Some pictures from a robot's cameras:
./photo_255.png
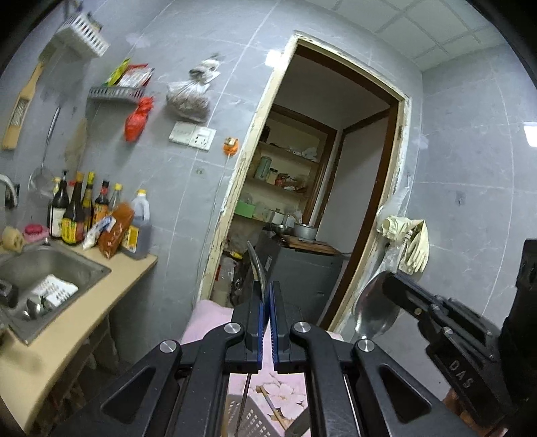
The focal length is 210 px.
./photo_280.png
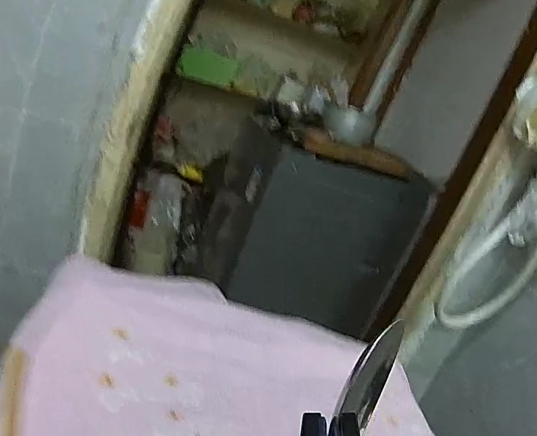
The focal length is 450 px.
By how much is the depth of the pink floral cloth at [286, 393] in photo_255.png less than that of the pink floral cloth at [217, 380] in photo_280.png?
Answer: 10.8 cm
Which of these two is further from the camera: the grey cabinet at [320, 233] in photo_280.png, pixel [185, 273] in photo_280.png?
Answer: pixel [185, 273] in photo_280.png
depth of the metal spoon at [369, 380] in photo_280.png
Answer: roughly 11.7 cm
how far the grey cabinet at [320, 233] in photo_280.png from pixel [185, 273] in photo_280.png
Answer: roughly 77.4 cm
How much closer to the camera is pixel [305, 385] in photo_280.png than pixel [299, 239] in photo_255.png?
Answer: 95.3 cm
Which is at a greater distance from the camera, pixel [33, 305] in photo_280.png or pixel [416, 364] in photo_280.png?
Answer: pixel [416, 364] in photo_280.png
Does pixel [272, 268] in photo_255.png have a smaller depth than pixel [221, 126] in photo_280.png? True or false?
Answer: true
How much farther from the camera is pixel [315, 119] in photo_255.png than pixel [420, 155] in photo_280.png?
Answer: 47.6 cm
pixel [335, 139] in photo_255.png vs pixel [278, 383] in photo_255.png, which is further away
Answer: pixel [335, 139] in photo_255.png
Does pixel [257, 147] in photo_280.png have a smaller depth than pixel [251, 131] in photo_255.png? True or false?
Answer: false
